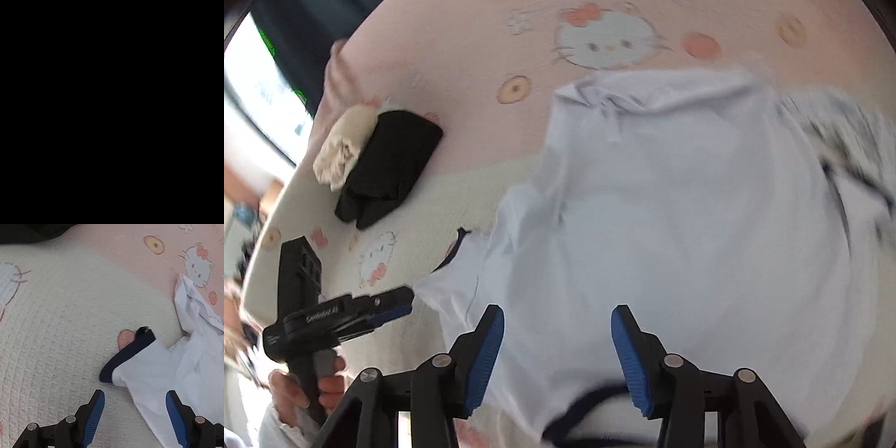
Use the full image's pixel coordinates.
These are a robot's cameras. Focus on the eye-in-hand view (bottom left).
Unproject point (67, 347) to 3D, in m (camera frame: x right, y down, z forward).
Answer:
(-0.046, 0.011, 0.136)

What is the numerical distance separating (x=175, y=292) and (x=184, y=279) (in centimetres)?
6.7

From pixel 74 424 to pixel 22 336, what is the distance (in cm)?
9.8

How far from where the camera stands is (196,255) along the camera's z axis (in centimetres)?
32.3

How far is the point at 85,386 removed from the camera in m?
0.13

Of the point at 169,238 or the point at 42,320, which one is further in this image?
the point at 169,238

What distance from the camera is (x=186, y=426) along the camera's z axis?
5.8 centimetres

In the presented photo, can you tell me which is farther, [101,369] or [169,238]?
[169,238]

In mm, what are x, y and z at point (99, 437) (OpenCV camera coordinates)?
(-16, 98, 108)

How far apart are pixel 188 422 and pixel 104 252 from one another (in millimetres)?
281

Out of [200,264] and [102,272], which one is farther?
[200,264]

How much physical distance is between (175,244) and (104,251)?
0.724 ft

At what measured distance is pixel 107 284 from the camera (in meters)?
0.20

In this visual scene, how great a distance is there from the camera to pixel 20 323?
0.12 metres

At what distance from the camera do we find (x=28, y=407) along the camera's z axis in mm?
94

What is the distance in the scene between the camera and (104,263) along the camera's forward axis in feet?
0.72

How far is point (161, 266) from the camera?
29.8 cm

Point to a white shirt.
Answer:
(201, 364)
